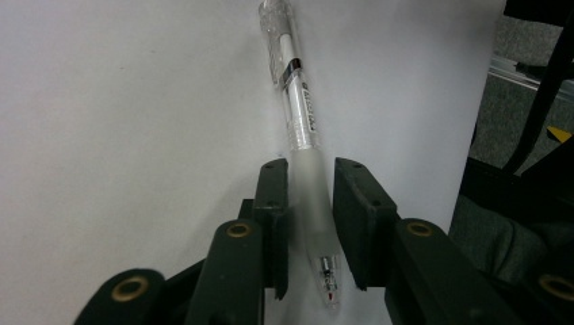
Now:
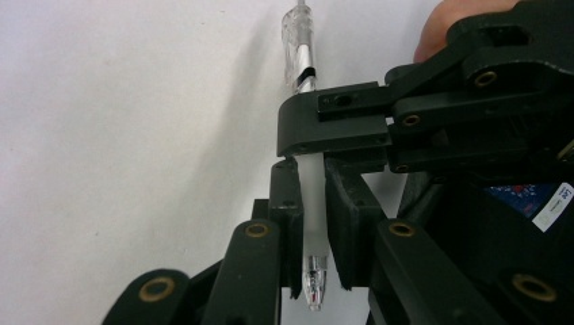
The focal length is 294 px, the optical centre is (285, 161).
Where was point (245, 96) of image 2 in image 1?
[158, 169]
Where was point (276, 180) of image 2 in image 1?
on the gripper
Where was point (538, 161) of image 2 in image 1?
moved
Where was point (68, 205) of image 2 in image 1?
out of view
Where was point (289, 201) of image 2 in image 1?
on the gripper
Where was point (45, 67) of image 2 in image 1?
out of view
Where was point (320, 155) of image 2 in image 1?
moved
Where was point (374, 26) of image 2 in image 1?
[373, 60]
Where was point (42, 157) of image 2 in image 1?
out of view
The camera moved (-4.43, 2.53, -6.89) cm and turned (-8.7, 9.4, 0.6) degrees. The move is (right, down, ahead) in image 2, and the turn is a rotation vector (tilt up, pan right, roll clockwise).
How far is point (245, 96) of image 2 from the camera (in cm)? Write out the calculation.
Match in image 1: (158, 169)
Lens distortion: small
With the camera's turn undone = (158, 169) rotated by (8.7, -9.4, -0.6) degrees = (94, 124)
Parallax in x = 94 − 245 = -151 px
Pixels from centre = 94 − 285 = -191 px
Depth = (focal length × move right − pixels from centre × move ahead) ÷ parallax = (294 × (-4.43) − (-191) × (-6.89)) ÷ (-151) = (-1302.42 − 1315.99) ÷ (-151) = -2618.41 ÷ (-151) = 17.3 cm
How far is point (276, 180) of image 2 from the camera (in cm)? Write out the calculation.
Match in image 1: it moves with the camera, so can't triangulate
Depth by eye ≈ 8.8 cm
